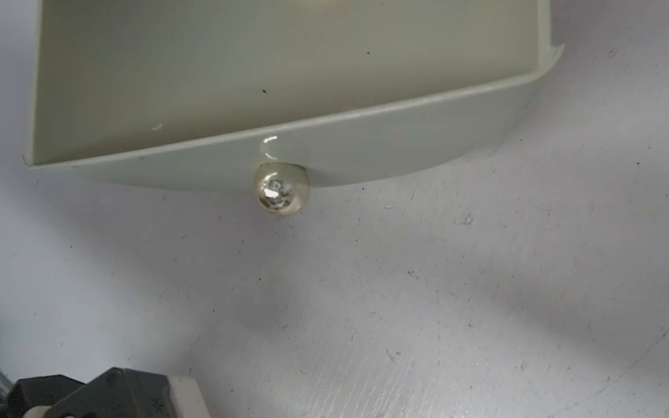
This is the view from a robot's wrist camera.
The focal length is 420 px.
[INFO] camera-to-open drawer seen at <204, 61> distance (meters): 0.256
[INFO] distance between point <543, 5> and the open drawer seen at <204, 61> (meters): 0.199
[INFO] closer to viewer point <184, 202> vs point <537, 255>: point <537, 255>
[INFO] distance from point <638, 312> to point <537, 255> (meters): 0.045
[INFO] shallower of point <90, 292> and point <543, 5>: point <543, 5>
[INFO] 3D dist point <90, 292> to point <63, 46> (meters): 0.173
[INFO] point <638, 312> camera distance (meters): 0.159
[INFO] point <63, 46> z-depth (meters): 0.202
